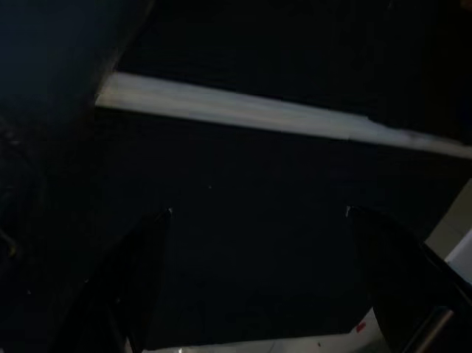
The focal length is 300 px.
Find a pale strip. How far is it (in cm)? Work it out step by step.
Location: (280, 117)
Edge pixels: (283, 132), (288, 102)
Apparent span = sqrt((288 - 283)^2 + (132 - 102)^2) = 30 px
Physical span: about 3.4 cm
Depth = focal length * physical span / apparent span = 300 * 3.4 / 30 = 34.0 cm
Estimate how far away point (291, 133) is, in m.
0.34
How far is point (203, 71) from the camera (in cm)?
28.1
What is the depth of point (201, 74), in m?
0.28
